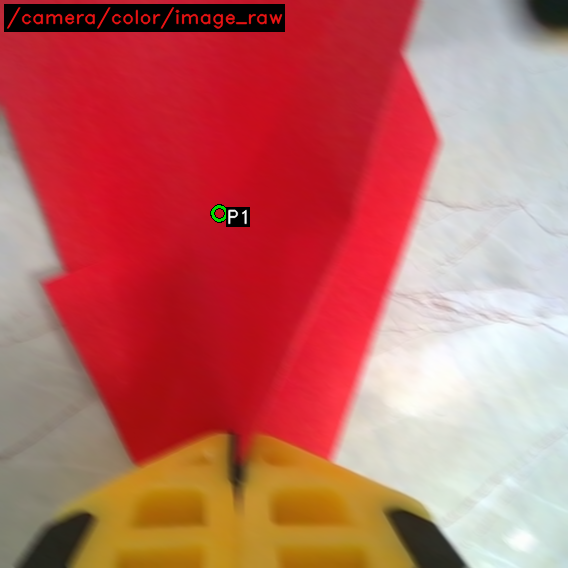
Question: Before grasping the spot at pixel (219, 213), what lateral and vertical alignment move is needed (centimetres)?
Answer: Left: 0.4cm, up: 4.2cm.

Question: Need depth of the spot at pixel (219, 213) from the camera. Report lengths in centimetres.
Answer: Approx. 10.2cm.

